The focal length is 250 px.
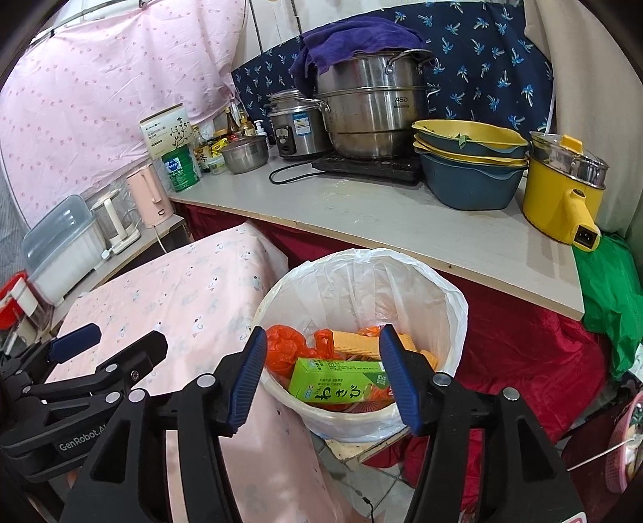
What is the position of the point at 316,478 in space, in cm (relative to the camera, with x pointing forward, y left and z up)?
(20.5, 0.7, -23.1)

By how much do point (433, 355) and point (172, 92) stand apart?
4.703 ft

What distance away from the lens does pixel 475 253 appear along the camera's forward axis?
30.4cm

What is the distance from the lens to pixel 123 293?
45.0cm

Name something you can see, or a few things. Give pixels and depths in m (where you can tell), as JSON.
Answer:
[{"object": "yellow pot", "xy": [562, 197]}, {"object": "counter", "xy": [361, 217], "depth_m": 0.424}, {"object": "steamer", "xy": [369, 117], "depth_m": 0.465}]

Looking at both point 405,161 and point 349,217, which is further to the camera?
point 405,161

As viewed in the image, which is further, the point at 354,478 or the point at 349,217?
the point at 354,478

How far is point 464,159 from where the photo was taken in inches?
12.35

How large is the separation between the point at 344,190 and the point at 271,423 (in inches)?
18.32

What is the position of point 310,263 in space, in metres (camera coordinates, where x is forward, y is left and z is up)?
(0.369, 0.019, 0.011)

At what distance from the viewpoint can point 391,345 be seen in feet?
0.327

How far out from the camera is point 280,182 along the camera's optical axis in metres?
0.641

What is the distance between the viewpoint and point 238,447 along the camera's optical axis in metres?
0.189

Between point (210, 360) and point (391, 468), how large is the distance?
2.630 ft

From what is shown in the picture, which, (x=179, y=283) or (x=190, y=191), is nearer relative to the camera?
(x=179, y=283)

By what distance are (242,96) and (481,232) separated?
4.458 feet

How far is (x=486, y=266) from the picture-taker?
281 millimetres

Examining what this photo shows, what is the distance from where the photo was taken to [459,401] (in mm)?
62
